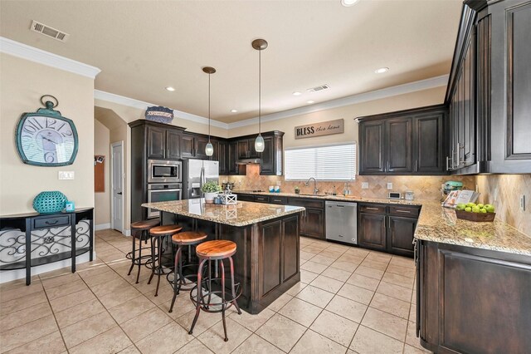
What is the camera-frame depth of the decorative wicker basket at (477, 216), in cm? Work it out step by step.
Opposite edges: (456, 215), (494, 218)
Physical size across the line of sight ~ 37.2 cm
Apparent size = sqrt((494 - 456)**2 + (218 - 215)**2) = 38 px
Focal length ~ 220 px
Depth = focal length * physical size / apparent size = 220 * 37.2 / 38 = 215.4 cm
